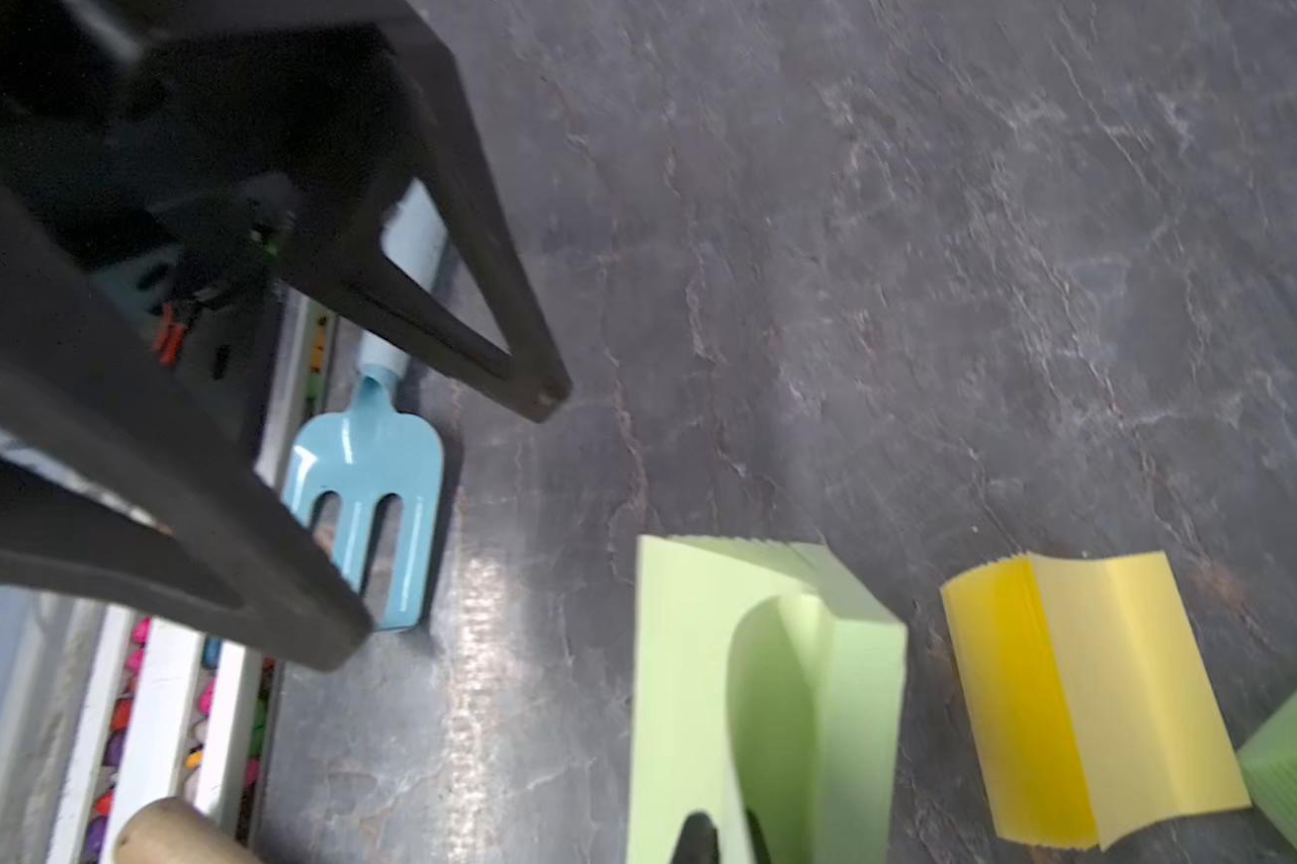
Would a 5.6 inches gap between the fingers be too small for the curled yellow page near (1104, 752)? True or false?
False.
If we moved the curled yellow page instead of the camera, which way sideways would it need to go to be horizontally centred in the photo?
Left.
